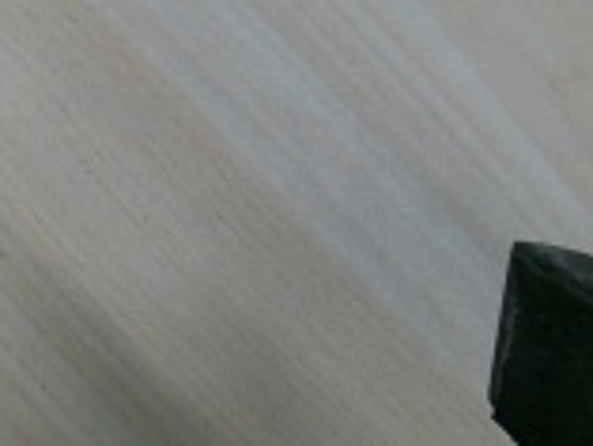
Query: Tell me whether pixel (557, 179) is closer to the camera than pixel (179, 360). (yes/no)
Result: no
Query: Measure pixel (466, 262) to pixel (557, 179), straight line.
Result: Approximately 2.3 cm.
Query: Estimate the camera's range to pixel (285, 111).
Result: 14.6 cm.
